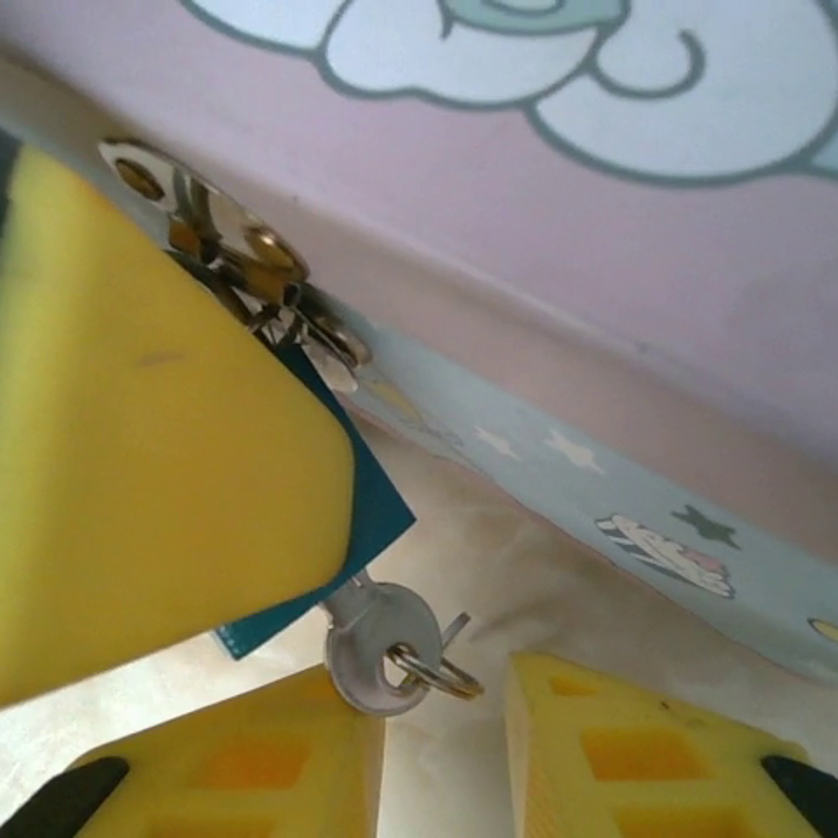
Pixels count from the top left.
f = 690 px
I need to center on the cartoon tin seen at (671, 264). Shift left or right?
right
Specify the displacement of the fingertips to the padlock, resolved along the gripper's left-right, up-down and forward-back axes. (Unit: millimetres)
left 10 mm / up 32 mm / back 7 mm
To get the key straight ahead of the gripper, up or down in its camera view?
up
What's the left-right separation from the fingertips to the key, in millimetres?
left 7 mm
